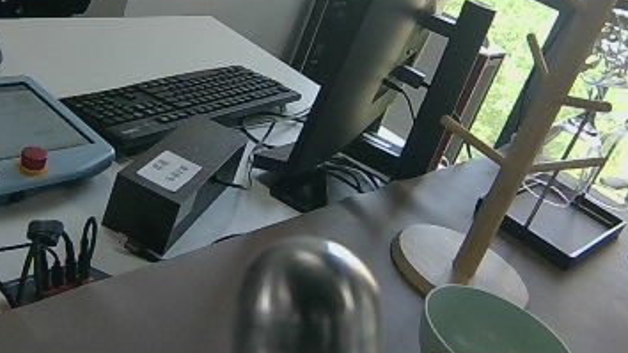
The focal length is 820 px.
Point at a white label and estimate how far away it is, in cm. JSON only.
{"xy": [169, 169], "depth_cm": 94.3}
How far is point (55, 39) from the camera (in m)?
1.35
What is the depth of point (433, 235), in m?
0.91
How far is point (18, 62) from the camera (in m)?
1.23
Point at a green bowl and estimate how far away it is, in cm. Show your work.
Pixel: (469, 320)
Edge pixels: (423, 315), (570, 352)
Size in the image = sqrt((570 - 423)**2 + (352 - 315)**2) = 152 px
Actual size ~ 13.0 cm
Depth = focal length * actual size / size in the image = 820 * 13.0 / 152 = 70.1 cm
